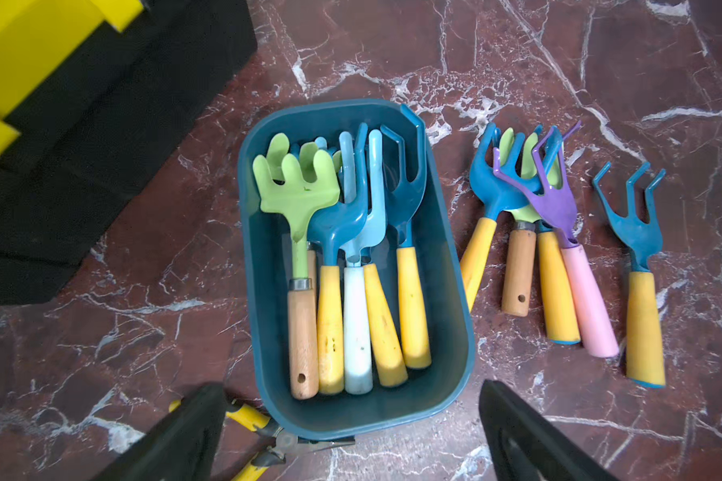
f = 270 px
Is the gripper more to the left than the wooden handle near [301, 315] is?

no

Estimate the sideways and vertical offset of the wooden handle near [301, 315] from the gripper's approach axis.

1.6 in left / 2.5 in down

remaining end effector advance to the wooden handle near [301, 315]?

approximately 4.2 in

